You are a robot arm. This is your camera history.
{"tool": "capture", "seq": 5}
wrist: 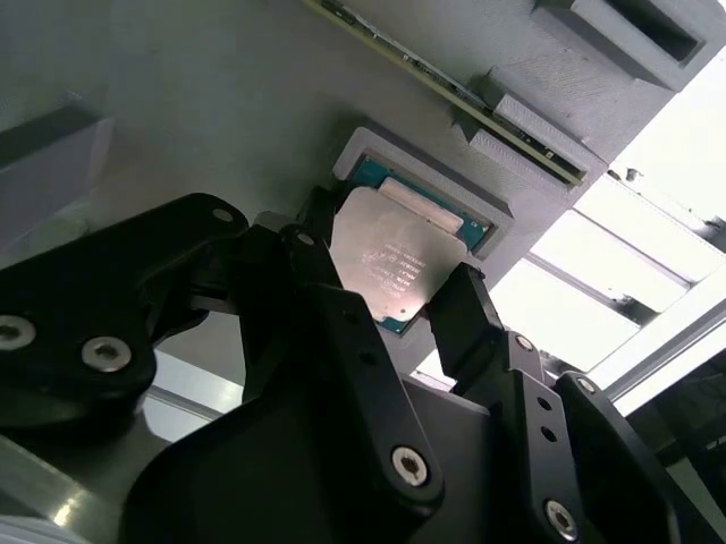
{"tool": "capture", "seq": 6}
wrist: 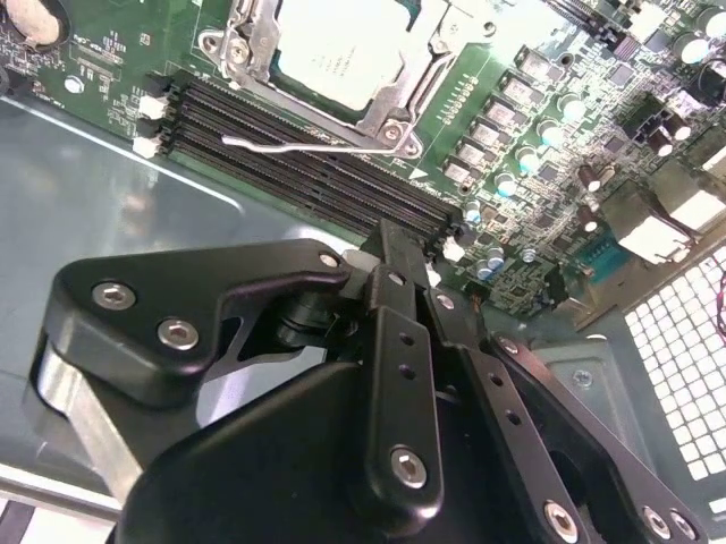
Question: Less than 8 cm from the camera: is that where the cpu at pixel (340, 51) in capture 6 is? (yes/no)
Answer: no

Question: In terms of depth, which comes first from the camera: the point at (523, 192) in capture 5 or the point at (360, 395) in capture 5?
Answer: the point at (360, 395) in capture 5

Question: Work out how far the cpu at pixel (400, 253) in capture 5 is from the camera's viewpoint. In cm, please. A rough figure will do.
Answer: 14 cm

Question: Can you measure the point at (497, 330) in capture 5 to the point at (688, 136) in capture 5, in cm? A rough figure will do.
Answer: 9 cm

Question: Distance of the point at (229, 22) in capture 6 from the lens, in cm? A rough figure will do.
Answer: 17 cm

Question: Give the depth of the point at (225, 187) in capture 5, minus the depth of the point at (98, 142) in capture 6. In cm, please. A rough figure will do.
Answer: -6 cm

